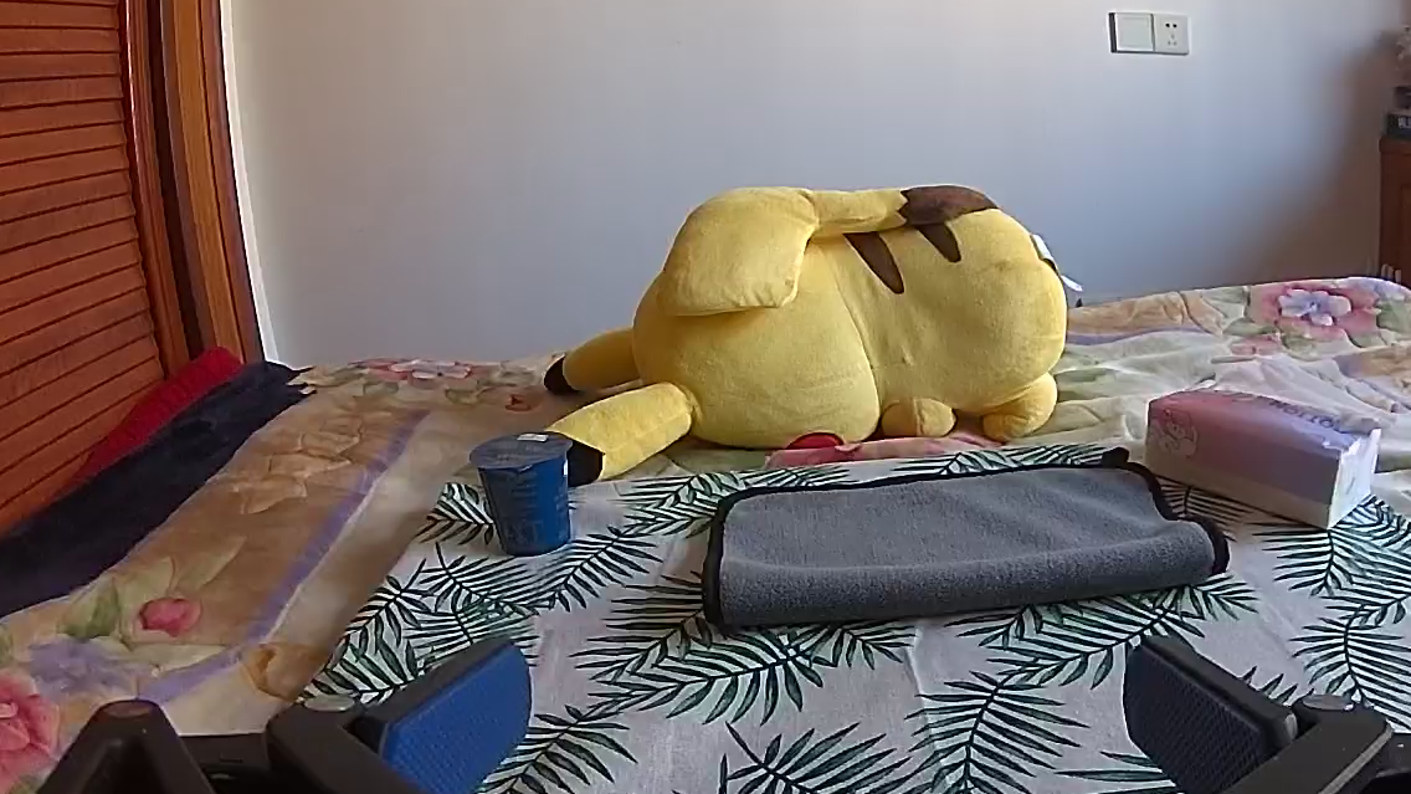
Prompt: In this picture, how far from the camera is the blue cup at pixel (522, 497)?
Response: The blue cup at pixel (522, 497) sits about 567 mm away.

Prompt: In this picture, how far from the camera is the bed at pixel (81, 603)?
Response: The bed at pixel (81, 603) sits about 447 mm away.

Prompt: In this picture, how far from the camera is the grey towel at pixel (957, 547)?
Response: The grey towel at pixel (957, 547) sits about 545 mm away.

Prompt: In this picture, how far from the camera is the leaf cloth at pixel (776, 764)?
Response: The leaf cloth at pixel (776, 764) sits about 380 mm away.

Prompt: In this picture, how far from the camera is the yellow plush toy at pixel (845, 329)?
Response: The yellow plush toy at pixel (845, 329) sits about 783 mm away.

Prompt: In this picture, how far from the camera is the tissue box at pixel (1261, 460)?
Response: The tissue box at pixel (1261, 460) sits about 575 mm away.

